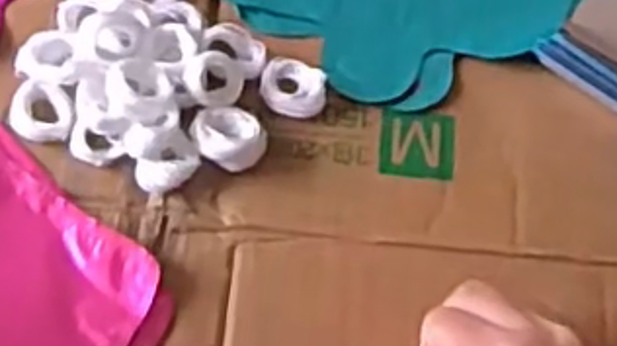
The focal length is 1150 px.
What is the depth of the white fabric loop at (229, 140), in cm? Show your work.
Opposite edges: (191, 136), (267, 136)
Physical span ~ 3.3 cm
Span in pixels = 267 - 191 = 76 px
Distance from the camera = focal length * physical span / span in pixels = 1150 * 3.3 / 76 = 49.9 cm
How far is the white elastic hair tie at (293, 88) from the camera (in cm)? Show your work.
Opposite edges: (259, 88), (327, 88)
Physical span ~ 3.0 cm
Span in pixels = 327 - 259 = 68 px
Distance from the camera = focal length * physical span / span in pixels = 1150 * 3.0 / 68 = 50.7 cm
